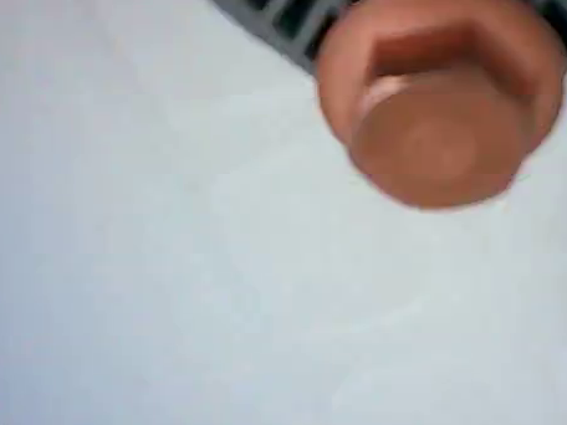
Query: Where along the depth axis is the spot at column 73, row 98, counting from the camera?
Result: ~230mm.
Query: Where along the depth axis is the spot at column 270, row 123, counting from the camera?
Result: ~241mm.
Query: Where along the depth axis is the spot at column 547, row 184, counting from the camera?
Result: ~253mm.
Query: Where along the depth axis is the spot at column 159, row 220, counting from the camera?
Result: ~219mm.
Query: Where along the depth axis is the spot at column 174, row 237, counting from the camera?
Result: ~218mm.
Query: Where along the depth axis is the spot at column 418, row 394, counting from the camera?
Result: ~213mm.
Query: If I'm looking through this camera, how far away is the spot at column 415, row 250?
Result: ~233mm.
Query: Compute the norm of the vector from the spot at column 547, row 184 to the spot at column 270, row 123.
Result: ~128mm.
